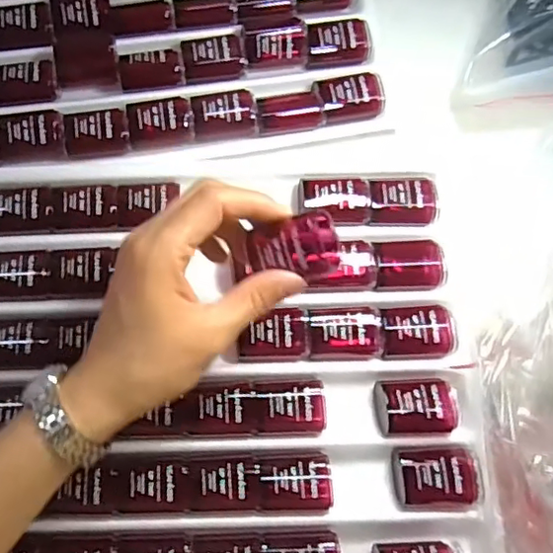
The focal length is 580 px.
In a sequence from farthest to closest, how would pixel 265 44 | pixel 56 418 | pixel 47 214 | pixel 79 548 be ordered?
1. pixel 265 44
2. pixel 47 214
3. pixel 79 548
4. pixel 56 418

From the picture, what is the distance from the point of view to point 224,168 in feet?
1.24

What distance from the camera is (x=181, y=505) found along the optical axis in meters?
0.32

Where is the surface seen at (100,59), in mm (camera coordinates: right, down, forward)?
(-120, -147, 372)

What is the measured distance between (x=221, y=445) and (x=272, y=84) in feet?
0.77

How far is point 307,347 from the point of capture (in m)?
0.36

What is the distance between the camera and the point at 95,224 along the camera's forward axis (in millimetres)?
348

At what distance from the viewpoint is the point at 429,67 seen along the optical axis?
1.440ft

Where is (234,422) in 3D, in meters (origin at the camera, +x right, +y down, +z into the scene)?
(-0.026, 0.084, 0.336)

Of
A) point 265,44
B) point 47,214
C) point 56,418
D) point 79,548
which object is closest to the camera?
point 56,418

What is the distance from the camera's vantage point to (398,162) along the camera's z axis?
398 millimetres

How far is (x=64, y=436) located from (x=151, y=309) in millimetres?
68

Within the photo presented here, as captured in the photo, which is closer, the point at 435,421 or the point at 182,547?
the point at 182,547

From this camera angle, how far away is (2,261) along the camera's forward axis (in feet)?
1.09

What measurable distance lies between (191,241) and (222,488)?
6.09 inches

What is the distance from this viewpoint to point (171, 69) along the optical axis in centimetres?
37.7

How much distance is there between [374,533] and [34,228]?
0.28 metres

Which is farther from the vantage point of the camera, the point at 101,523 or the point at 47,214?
the point at 47,214

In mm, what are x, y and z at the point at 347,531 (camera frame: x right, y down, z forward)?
(39, 151, 358)

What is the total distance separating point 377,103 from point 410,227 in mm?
86

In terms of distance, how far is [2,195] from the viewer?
343 millimetres

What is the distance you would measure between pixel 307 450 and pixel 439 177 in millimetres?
193

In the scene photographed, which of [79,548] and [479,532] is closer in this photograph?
[79,548]
